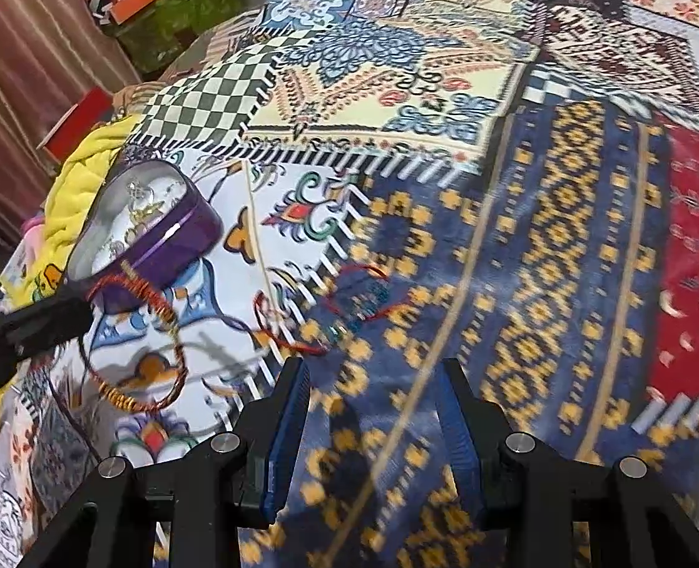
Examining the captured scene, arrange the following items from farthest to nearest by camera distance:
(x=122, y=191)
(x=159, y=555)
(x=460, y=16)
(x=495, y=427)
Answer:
1. (x=460, y=16)
2. (x=122, y=191)
3. (x=159, y=555)
4. (x=495, y=427)

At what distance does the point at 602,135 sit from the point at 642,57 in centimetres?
33.1

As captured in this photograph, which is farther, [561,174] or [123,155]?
[123,155]

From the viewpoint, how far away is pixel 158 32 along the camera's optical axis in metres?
1.181

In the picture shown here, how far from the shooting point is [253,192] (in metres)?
0.225

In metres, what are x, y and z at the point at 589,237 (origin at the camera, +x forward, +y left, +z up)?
(0.145, -0.105, 0.020)

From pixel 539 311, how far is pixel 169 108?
314mm

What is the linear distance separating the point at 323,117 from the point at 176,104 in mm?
155

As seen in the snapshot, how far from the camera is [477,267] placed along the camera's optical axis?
163 mm

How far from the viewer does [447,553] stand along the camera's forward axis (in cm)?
11.0

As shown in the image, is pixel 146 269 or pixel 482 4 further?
pixel 482 4

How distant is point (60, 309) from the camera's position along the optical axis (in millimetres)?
129

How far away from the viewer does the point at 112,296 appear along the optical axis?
0.629ft

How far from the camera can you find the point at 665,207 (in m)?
0.130

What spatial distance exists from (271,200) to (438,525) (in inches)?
7.30

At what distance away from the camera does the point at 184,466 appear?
70 mm

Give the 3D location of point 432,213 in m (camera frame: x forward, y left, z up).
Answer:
(0.173, -0.038, 0.032)

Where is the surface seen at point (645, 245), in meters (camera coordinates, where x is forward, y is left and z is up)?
(0.133, -0.129, 0.016)

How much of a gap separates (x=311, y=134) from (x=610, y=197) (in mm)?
167

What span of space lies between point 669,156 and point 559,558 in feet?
0.609

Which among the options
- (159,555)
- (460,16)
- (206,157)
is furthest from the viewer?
(460,16)

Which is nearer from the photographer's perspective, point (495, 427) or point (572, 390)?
point (495, 427)

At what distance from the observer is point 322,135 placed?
212 mm
